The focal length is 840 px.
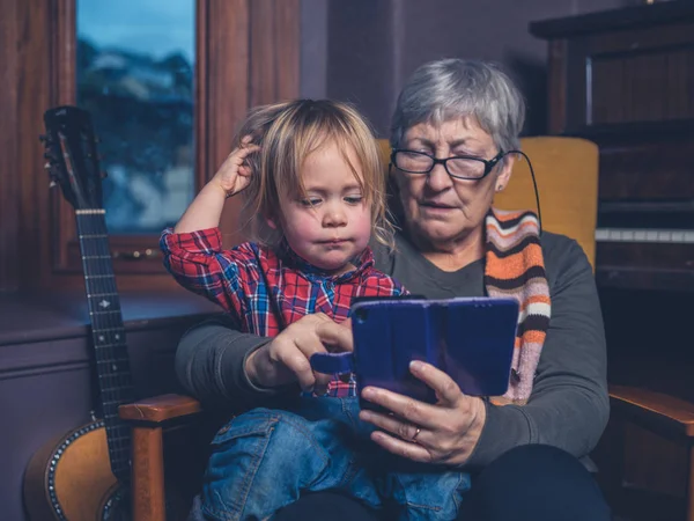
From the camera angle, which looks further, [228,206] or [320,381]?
[228,206]

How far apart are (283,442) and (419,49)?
1556 millimetres

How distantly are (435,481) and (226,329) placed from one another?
0.44m

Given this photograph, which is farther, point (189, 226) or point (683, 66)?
point (683, 66)

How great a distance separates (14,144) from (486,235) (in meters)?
1.47

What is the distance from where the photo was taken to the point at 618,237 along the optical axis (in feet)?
6.57

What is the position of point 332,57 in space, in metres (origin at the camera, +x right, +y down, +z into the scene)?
(-0.04, -0.58, 2.40)

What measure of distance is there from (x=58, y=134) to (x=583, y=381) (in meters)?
1.22

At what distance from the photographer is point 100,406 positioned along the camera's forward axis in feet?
6.22

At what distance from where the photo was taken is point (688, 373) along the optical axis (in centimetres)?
235

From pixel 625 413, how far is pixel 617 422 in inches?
37.5

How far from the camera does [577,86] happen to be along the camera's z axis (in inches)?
84.6

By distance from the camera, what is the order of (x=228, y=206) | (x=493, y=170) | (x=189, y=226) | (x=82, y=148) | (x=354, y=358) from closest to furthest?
(x=354, y=358)
(x=189, y=226)
(x=493, y=170)
(x=82, y=148)
(x=228, y=206)

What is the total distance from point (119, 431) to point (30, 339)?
0.87 ft

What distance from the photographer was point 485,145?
1575mm

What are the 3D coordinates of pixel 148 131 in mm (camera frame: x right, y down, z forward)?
(-593, -386, 2516)

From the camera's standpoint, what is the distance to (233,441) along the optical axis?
4.00 ft

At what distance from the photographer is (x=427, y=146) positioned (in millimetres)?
1578

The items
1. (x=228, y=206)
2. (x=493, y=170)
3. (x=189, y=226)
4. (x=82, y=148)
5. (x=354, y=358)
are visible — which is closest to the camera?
(x=354, y=358)

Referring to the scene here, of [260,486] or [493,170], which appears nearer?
[260,486]

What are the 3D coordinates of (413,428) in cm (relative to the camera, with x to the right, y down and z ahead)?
(9, 23, 115)

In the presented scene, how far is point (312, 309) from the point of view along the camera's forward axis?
1.35 meters

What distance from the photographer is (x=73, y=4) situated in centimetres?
243
